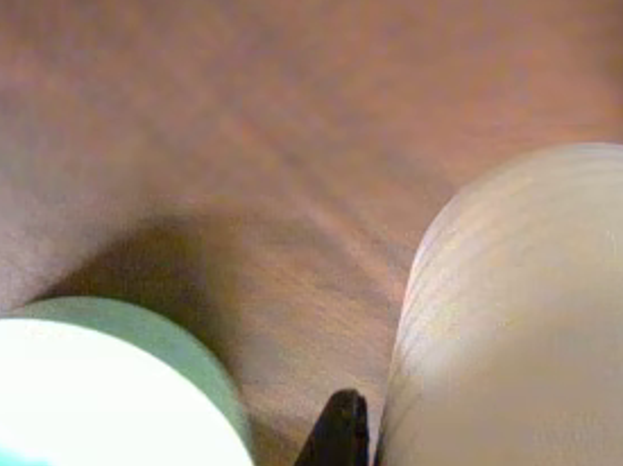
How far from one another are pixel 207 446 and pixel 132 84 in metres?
0.120

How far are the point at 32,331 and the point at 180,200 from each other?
0.199 ft

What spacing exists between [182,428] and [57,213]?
82 millimetres

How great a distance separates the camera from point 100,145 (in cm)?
23.7

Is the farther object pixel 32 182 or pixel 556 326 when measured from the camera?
pixel 32 182

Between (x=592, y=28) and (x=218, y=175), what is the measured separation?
126 mm

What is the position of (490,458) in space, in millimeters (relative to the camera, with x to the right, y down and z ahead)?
(15, 19, 63)

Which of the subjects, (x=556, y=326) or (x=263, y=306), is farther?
(x=263, y=306)

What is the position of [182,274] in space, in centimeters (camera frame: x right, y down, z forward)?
(-4.1, 1.3, 24.7)

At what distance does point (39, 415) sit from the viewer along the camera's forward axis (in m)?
0.261

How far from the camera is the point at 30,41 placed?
0.229 m

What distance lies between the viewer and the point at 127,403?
0.257m

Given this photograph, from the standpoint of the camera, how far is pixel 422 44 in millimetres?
220

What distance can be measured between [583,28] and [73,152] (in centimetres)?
16.4

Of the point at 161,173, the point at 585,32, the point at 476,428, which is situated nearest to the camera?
the point at 476,428

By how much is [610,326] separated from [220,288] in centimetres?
18.5

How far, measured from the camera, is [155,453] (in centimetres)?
26.1

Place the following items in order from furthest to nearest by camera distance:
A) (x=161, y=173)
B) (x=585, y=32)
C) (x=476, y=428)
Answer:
(x=161, y=173) > (x=585, y=32) > (x=476, y=428)

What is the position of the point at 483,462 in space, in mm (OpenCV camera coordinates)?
(15, 20, 63)

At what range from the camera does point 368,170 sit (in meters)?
0.233

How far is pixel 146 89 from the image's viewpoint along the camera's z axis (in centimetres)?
23.1

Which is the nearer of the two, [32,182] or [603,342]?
[603,342]

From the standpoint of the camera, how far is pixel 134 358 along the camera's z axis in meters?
0.202
